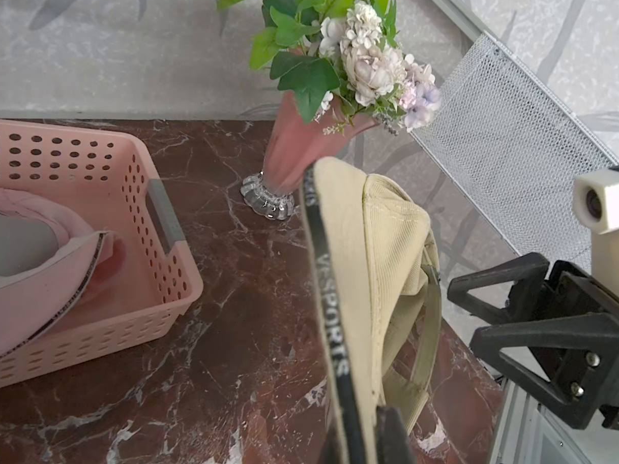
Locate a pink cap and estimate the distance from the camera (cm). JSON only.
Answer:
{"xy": [12, 222], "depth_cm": 35.5}

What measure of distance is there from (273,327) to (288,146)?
0.763ft

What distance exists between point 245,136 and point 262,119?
89mm

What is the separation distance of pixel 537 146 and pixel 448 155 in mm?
158

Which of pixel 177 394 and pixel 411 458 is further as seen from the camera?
pixel 177 394

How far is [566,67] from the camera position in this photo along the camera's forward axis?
0.492 metres

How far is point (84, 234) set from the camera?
0.392m

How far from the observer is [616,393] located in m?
0.171

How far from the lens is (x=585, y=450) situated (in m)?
0.596

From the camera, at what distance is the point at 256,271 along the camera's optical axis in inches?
19.72

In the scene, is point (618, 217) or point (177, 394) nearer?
point (618, 217)

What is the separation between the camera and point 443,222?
0.683m

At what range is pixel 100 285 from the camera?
0.377 metres

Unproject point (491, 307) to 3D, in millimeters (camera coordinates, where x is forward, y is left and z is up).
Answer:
(250, -144, -56)

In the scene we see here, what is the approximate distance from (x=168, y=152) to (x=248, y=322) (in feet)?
0.921

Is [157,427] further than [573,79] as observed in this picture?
No

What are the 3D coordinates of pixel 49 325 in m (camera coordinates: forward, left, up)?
(0.258, 0.167, -0.057)

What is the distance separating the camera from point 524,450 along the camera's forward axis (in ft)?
1.731
